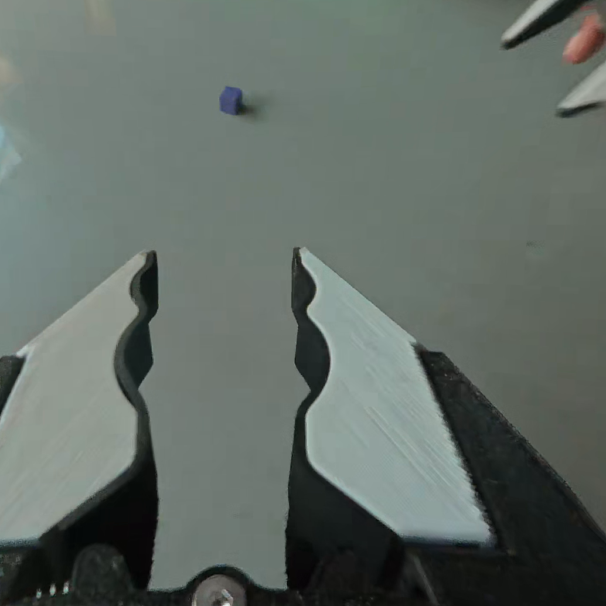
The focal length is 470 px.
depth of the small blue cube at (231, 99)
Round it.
approx. 27 cm

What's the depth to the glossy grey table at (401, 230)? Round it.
approx. 25 cm

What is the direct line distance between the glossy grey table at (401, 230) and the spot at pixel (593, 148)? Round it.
approx. 12 cm

